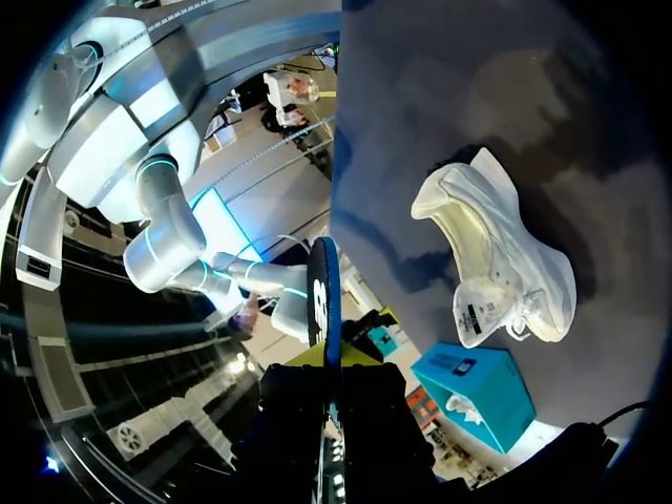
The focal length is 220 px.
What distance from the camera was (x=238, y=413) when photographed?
4.084 metres

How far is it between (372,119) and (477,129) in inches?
7.99

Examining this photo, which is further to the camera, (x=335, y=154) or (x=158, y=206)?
(x=335, y=154)

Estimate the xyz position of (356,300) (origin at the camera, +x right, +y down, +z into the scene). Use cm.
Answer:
(19.9, 39.3, 197.1)

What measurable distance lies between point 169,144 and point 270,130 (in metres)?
2.163

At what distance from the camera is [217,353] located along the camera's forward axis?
4.603 m

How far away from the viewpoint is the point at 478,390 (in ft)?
1.062

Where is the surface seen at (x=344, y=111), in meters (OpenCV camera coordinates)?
(0.022, -0.298, 0.385)

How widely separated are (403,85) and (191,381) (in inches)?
208.10

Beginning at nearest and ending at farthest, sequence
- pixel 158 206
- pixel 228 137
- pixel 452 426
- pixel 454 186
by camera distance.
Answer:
pixel 454 186
pixel 158 206
pixel 228 137
pixel 452 426

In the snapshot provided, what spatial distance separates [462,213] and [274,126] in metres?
2.503

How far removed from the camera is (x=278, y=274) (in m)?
0.615

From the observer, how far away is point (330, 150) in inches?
86.94

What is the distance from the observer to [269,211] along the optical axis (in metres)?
2.293

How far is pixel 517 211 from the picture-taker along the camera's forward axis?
196 millimetres

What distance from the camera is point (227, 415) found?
3.700m

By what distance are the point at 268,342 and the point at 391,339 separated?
1210mm

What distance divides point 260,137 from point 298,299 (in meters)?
2.640

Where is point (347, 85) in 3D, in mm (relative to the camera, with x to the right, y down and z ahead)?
(23, -317, 320)

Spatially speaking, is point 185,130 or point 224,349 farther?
point 224,349

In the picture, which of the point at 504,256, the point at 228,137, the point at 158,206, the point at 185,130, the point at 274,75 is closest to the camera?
the point at 504,256

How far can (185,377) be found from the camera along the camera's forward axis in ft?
10.894

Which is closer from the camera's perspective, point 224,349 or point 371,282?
point 371,282
